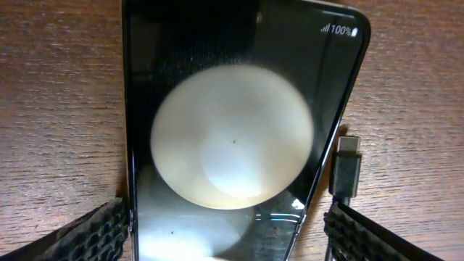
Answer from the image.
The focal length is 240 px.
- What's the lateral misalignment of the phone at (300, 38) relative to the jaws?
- 0.8 inches right
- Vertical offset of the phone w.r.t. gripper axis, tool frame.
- 2.6 inches up
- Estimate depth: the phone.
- About 2.8 inches
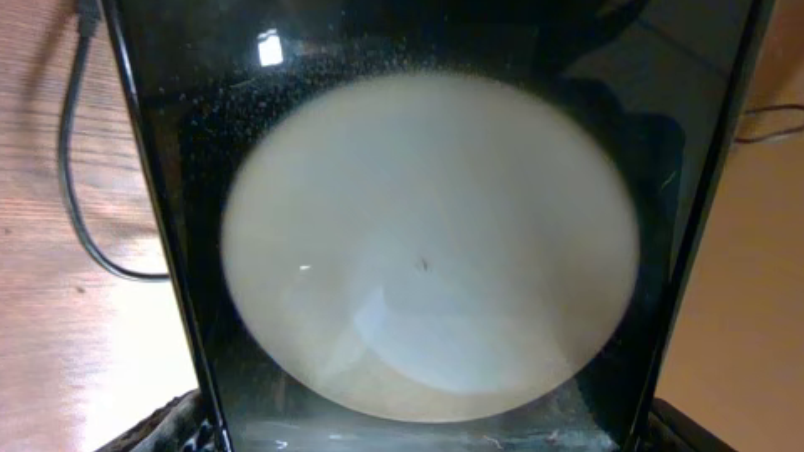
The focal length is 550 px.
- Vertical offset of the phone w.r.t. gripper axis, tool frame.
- 2.2 inches up
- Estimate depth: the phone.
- About 2.7 inches
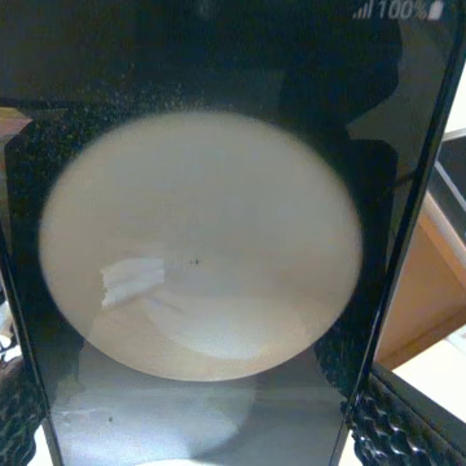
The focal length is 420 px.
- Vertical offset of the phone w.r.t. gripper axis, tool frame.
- 2.2 inches up
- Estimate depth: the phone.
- About 2.7 inches
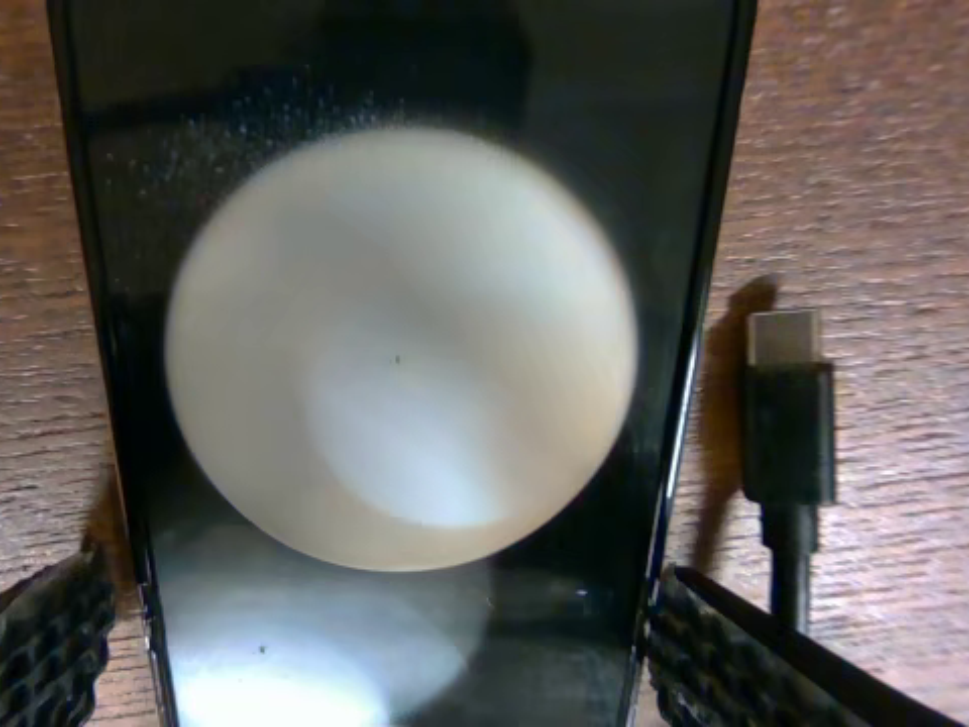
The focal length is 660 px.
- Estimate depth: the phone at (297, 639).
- About 3.6 inches
